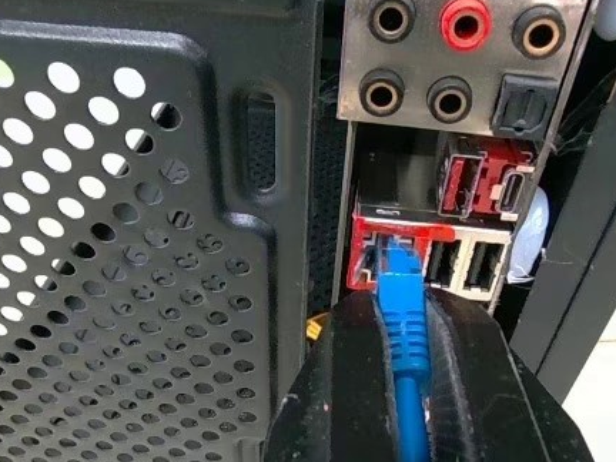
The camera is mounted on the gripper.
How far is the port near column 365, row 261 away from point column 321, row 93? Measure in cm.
Around 3.7 centimetres.
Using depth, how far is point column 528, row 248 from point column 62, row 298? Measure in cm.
Around 9.9 centimetres.
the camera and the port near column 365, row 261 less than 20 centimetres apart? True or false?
True.
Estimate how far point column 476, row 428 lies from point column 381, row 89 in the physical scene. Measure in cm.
Around 5.7 centimetres.
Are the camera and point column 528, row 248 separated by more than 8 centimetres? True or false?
True.
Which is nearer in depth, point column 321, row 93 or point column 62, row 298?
Point column 321, row 93.
